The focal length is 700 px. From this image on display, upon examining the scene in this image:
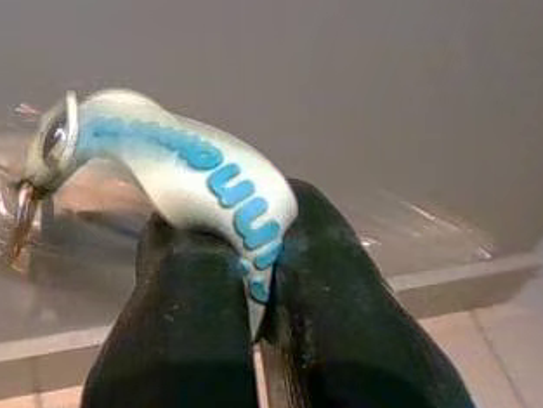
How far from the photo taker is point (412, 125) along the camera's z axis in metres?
0.584

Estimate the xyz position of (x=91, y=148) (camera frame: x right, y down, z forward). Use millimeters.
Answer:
(-23, -7, 86)

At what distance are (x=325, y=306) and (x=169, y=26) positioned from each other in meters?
0.363

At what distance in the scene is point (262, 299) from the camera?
0.081 meters

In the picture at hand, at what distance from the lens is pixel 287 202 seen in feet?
0.270

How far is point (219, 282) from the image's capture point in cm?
7.4

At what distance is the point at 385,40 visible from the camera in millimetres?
484

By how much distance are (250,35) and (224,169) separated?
371mm

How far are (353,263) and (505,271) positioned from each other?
873mm

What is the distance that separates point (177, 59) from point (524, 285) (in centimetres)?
66.1

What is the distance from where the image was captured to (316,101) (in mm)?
515

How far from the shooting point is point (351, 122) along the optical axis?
551 mm

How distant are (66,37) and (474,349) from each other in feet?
2.230

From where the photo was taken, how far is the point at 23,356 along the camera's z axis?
0.700 metres

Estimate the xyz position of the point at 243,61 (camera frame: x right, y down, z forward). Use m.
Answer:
(-0.019, -0.092, 0.454)

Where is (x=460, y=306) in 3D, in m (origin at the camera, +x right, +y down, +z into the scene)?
(0.234, 0.128, 0.925)

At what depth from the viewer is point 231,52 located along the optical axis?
0.444 m
